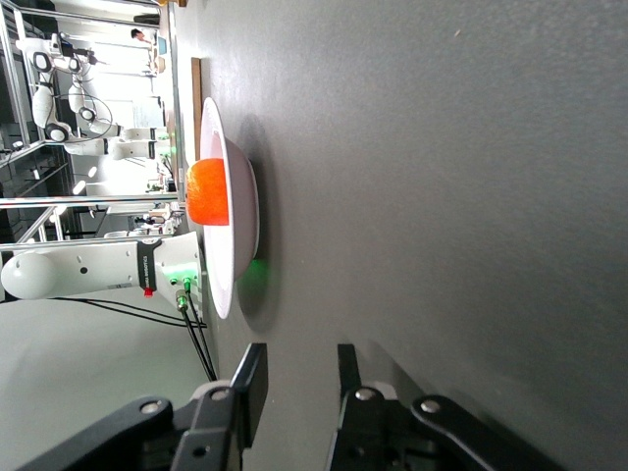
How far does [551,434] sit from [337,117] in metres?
0.15

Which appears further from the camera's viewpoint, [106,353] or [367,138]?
[106,353]

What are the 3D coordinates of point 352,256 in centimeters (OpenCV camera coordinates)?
(1.7, 0.9, 18.0)

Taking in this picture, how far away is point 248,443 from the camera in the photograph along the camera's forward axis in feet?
0.44

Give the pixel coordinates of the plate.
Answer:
(225, 280)

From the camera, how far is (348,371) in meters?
0.14

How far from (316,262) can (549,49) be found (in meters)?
0.16

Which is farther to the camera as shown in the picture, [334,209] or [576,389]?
[334,209]

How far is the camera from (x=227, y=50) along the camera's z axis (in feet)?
1.48

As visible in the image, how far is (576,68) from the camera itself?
80mm

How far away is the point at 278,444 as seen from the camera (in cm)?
33.6

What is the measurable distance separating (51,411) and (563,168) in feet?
2.97

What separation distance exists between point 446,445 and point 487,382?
2.3cm

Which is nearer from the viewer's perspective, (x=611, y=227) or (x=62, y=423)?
(x=611, y=227)

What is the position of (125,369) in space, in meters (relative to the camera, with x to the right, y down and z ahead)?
(-0.414, 0.286, 0.812)

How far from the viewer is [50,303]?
3.133ft

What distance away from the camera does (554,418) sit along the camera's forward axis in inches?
3.48

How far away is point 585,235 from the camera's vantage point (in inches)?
3.16
